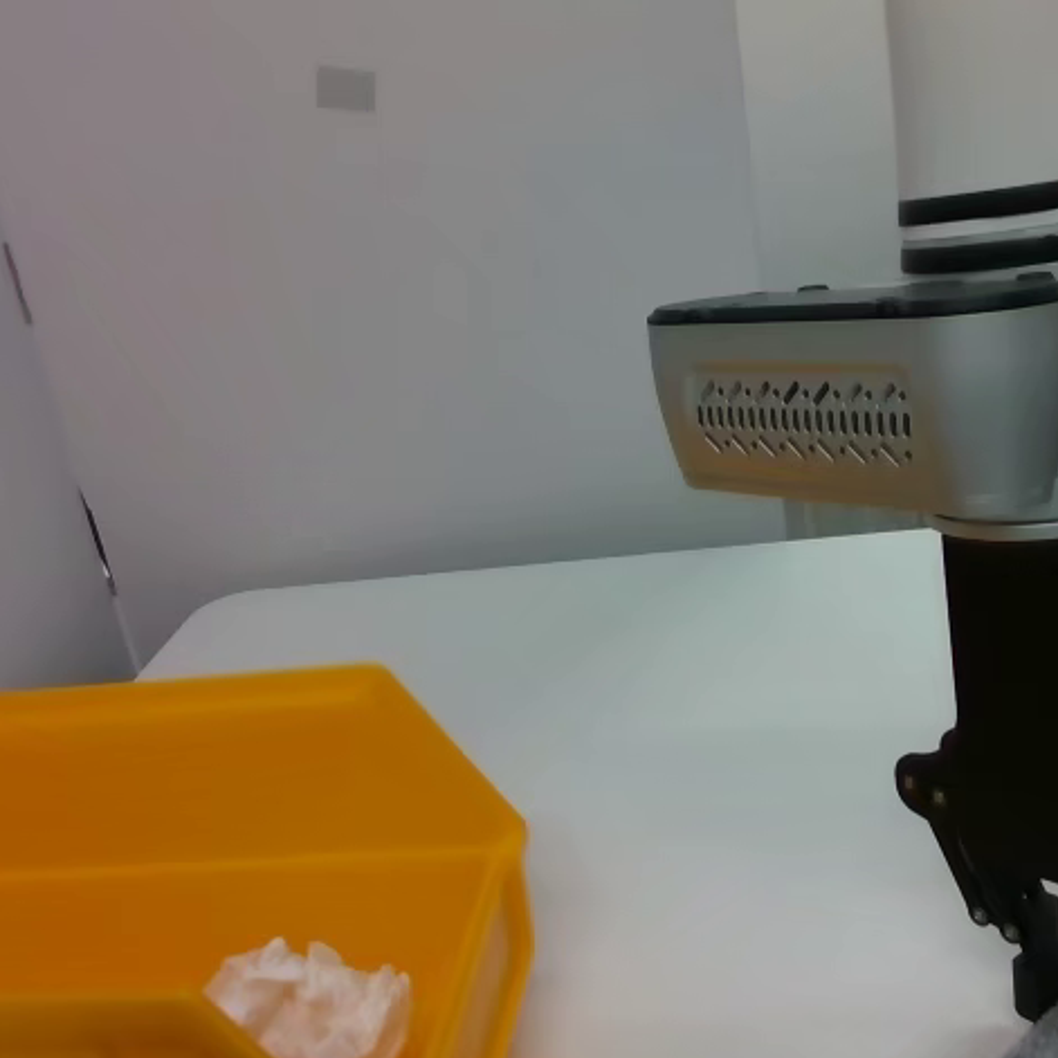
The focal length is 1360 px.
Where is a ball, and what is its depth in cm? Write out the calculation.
Position in the image: (311, 1007)
Edge pixels: (214, 977), (403, 1042)
Apparent size = √((403 − 214)² + (1042 − 977)²) = 200 px
Actual size ≈ 5.5 cm
Distance = focal length × actual size ÷ apparent size = 1360 × 5.5 ÷ 200 = 37.4 cm
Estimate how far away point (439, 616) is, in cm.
71.3
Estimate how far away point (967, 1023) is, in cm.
40.4
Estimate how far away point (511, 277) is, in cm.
72.7
